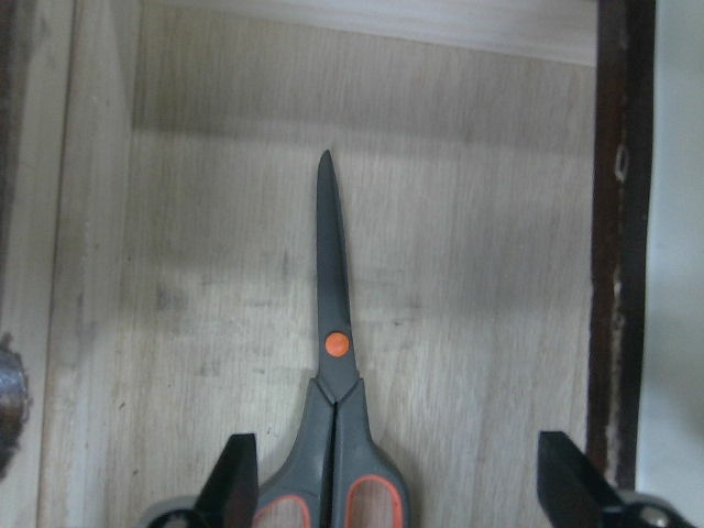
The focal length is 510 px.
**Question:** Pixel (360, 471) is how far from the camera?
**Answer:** about 21.1 cm

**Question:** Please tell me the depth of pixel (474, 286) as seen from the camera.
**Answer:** about 22.6 cm

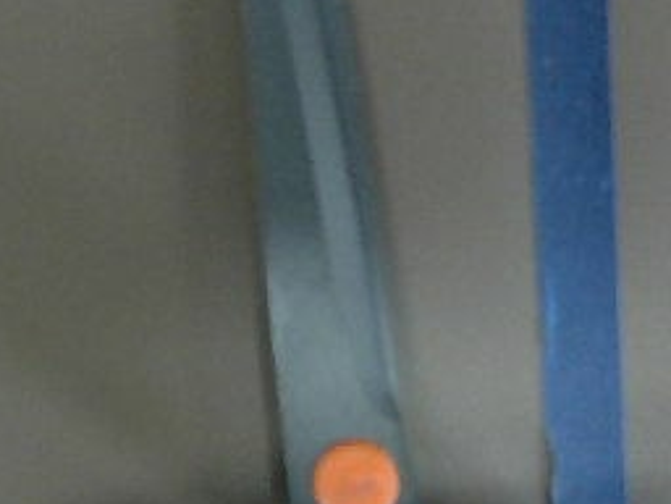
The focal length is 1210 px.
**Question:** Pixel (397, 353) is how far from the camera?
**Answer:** about 14.7 cm

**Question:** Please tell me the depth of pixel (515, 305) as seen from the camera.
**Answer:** about 14.9 cm

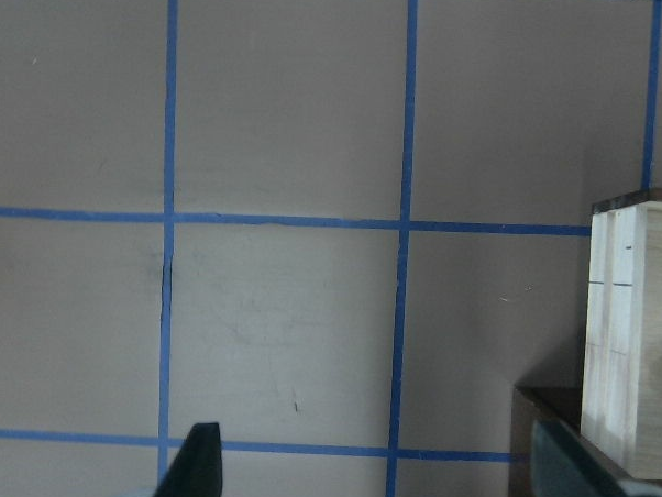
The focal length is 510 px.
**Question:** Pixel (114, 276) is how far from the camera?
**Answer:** about 52.9 cm

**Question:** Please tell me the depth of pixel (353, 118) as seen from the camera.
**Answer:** about 51.6 cm

